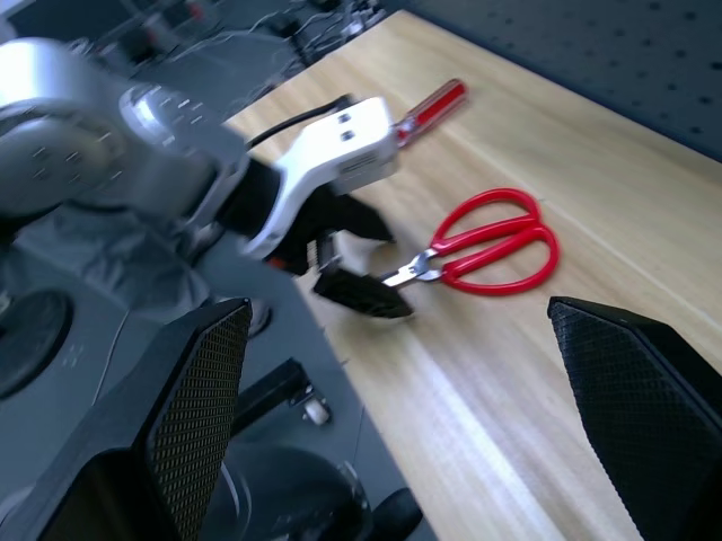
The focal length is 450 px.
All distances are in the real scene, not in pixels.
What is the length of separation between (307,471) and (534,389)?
0.28m

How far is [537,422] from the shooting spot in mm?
254

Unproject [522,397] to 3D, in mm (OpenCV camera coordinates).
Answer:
(101, 77, 264)

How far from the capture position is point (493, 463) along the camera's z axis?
24.9 centimetres

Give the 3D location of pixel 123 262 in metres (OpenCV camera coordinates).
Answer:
(-0.538, -0.014, 1.033)

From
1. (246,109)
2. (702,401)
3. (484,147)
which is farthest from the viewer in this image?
(246,109)

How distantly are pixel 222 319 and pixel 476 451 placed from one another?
0.717ft

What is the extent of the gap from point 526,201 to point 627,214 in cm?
6.9

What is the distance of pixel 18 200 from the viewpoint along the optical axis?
196 millimetres

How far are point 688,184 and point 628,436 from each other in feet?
1.03

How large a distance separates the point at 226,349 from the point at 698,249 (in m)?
0.31

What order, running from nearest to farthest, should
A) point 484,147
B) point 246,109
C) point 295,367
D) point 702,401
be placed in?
point 702,401 < point 484,147 < point 246,109 < point 295,367

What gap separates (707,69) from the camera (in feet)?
0.94

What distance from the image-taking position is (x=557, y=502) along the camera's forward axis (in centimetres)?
22.9

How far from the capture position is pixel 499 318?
29.8 cm

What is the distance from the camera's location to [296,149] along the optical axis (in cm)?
26.9

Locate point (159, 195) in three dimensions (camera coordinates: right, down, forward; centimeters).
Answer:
(-10.3, -3.8, 23.4)

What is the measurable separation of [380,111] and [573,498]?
234 millimetres

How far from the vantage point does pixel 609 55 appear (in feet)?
1.14

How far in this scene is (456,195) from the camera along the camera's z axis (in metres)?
0.38

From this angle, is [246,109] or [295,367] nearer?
[246,109]

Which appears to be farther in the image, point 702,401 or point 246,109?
point 246,109

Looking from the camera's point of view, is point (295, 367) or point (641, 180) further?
point (295, 367)
